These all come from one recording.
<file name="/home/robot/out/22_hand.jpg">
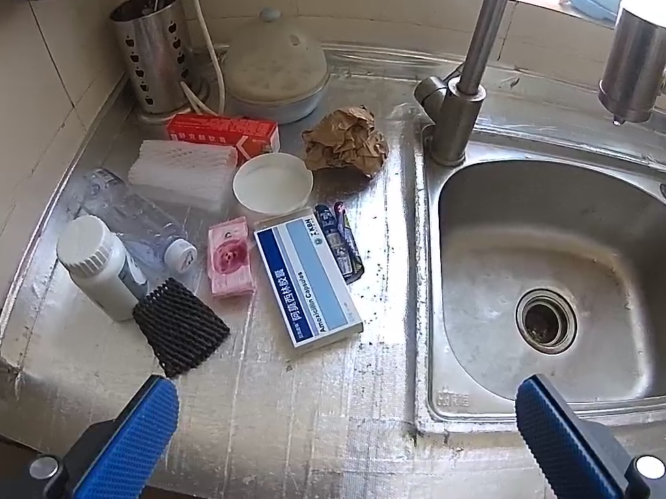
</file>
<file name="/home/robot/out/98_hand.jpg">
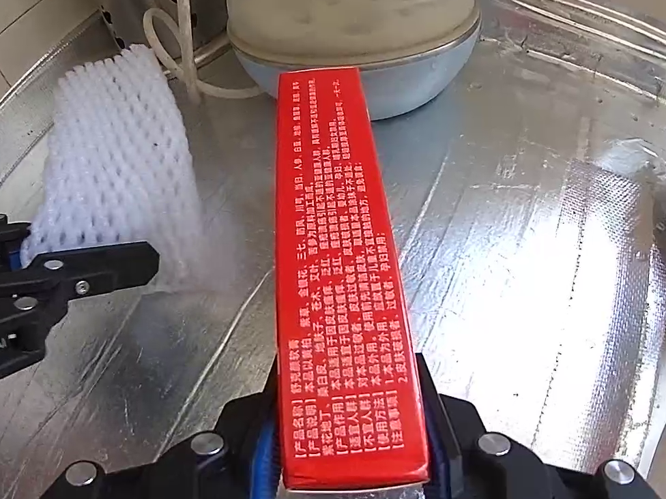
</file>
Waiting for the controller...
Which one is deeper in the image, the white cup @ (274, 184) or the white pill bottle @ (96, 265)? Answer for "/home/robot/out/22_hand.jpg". the white cup
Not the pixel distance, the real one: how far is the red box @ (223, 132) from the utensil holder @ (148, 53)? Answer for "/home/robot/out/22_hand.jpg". 15.3 centimetres
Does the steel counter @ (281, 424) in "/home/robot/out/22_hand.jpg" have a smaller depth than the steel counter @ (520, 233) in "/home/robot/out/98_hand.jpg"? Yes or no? no
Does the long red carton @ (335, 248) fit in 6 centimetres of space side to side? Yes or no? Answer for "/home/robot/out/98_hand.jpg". yes
